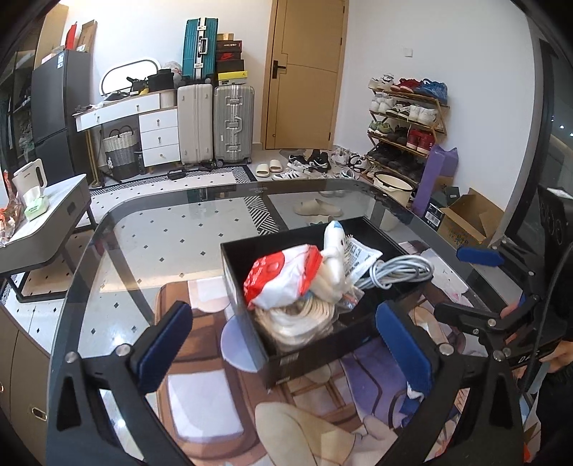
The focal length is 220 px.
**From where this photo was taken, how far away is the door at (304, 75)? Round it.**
196 cm

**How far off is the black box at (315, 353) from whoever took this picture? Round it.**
14 cm

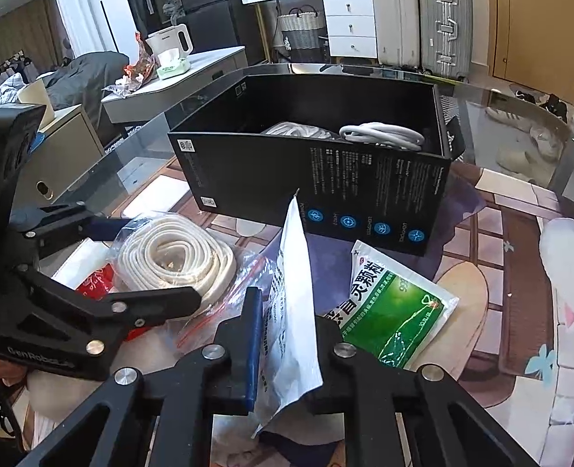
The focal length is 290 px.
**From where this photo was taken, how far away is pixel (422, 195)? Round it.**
14 cm

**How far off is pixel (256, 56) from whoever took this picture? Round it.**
210 cm

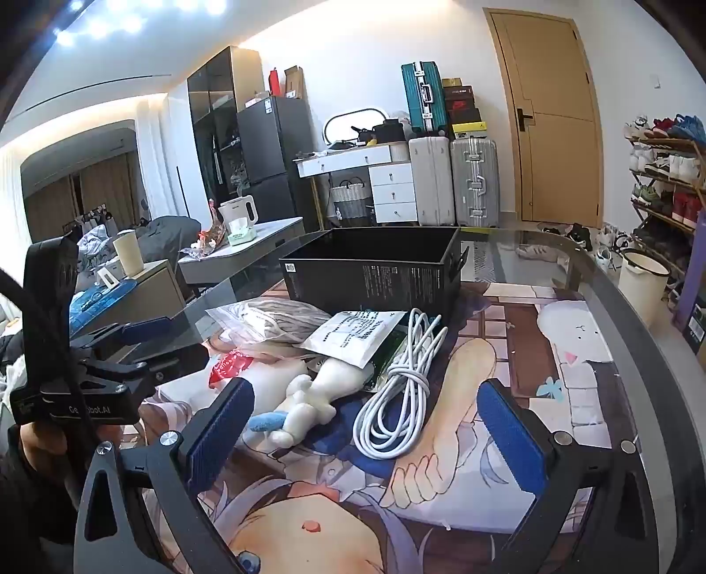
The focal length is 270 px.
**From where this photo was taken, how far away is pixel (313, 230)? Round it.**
253 cm

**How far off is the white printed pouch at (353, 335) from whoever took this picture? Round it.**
21 cm

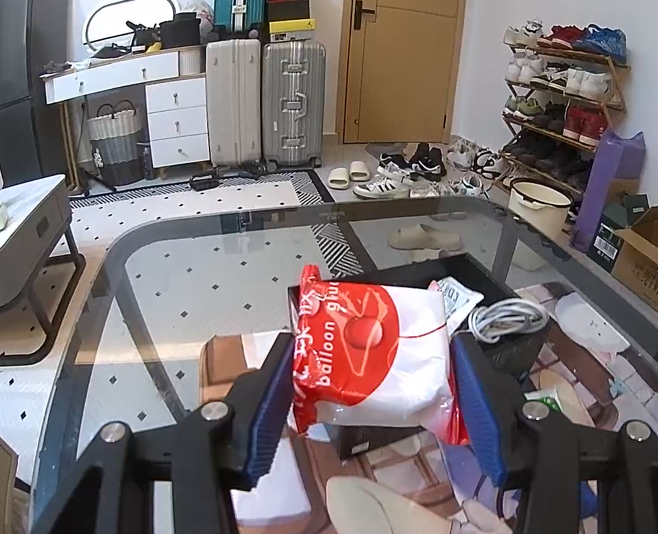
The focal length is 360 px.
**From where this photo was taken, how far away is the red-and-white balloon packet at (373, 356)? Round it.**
11 cm

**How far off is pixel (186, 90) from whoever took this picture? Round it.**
166 cm

